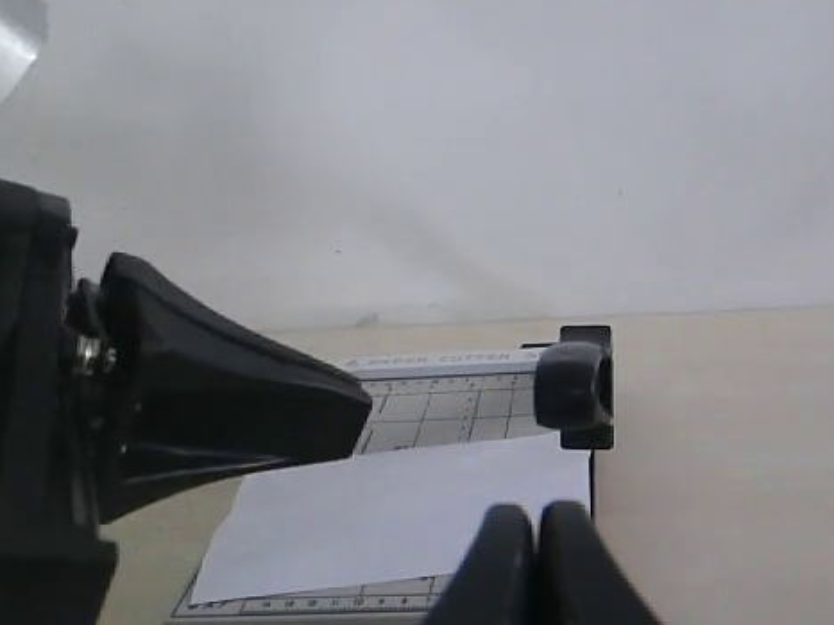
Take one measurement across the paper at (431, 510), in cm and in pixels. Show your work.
Physical size ≈ 18.3 cm
Opposite edges: (211, 539), (589, 490)
Apparent size = √((589 - 211)² + (539 - 490)²) = 381 px
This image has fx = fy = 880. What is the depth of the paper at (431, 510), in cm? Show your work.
Depth = focal length × physical size / apparent size = 880 × 18.3 / 381 = 42.3 cm
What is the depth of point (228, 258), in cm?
70.5
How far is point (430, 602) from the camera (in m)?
0.372
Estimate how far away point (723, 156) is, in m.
0.629
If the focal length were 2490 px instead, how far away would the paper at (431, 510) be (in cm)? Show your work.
Depth = focal length × physical size / apparent size = 2490 × 18.3 / 381 = 119.6 cm
